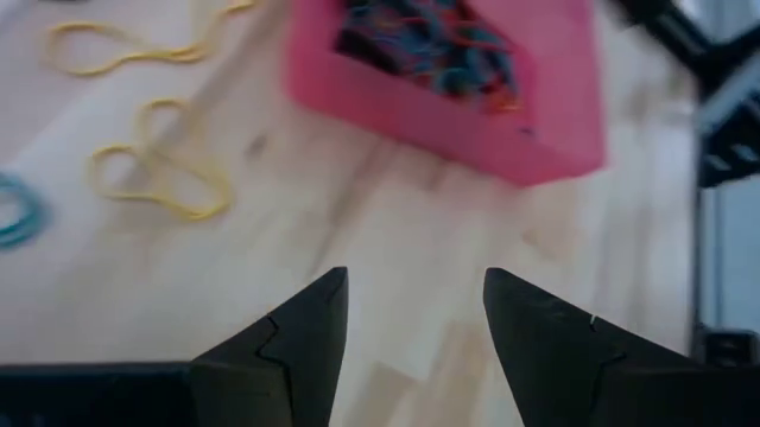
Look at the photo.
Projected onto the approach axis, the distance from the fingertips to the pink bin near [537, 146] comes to 18.2 cm.
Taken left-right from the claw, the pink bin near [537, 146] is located 10.0 cm right.
